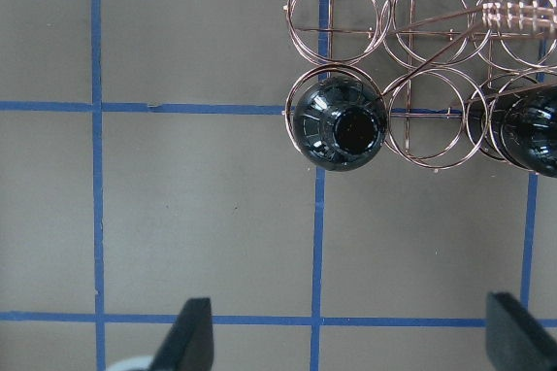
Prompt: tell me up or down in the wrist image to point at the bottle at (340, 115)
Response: Up

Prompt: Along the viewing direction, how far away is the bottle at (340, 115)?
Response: 23.7 centimetres

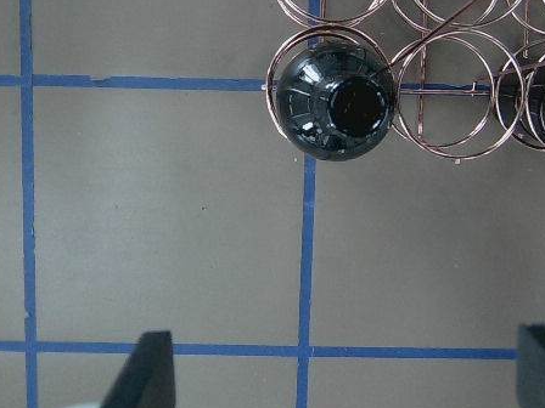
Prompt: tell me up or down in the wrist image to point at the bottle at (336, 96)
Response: Up

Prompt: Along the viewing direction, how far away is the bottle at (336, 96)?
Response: 23.0 centimetres

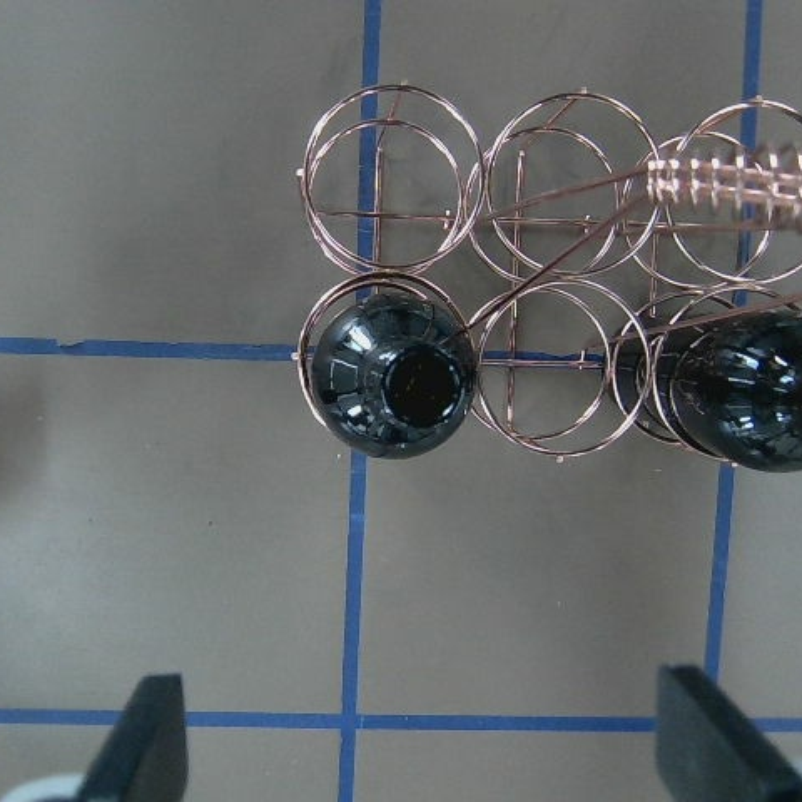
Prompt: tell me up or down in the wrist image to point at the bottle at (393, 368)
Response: Up

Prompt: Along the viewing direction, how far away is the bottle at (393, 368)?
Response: 23.2 centimetres

